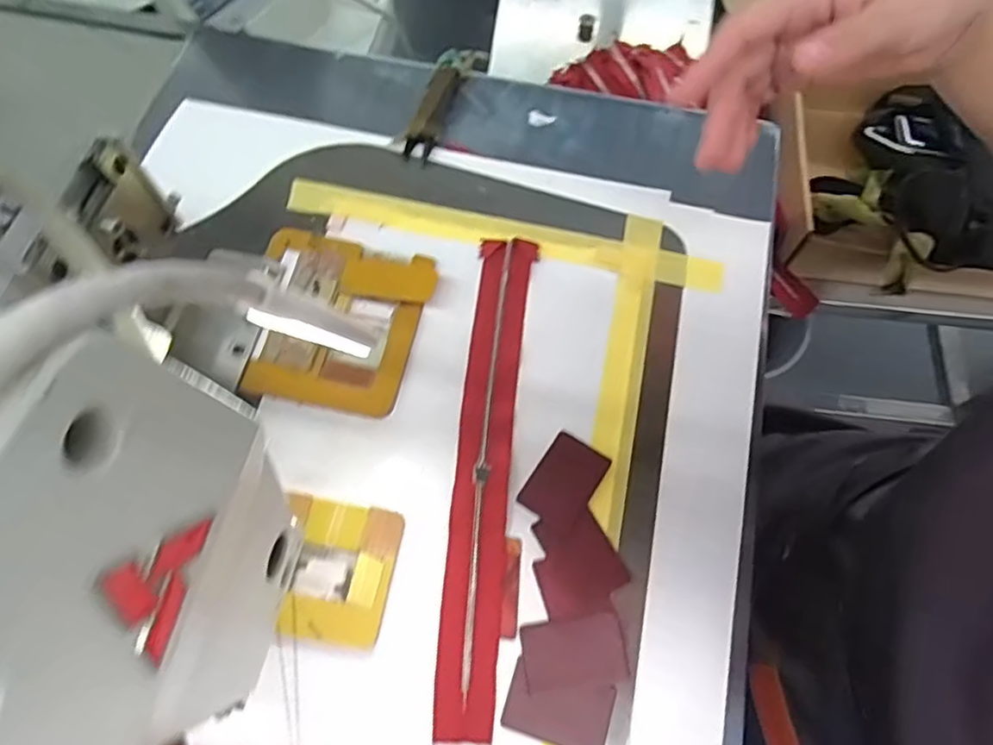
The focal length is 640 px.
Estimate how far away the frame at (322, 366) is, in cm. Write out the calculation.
Opposite edges: (266, 254), (436, 289)
True size: about 10.8 cm
Size in the image = sqrt((436 - 266)^2 + (289 - 254)^2) = 174 px
Depth = focal length * true size / size in the image = 640 * 10.8 / 174 = 39.7 cm
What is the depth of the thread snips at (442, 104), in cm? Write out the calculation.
Opposite edges: (476, 49), (404, 160)
True size: about 9.9 cm
Size in the image = sqrt((476 - 404)^2 + (160 - 49)^2) = 132 px
Depth = focal length * true size / size in the image = 640 * 9.9 / 132 = 48.0 cm
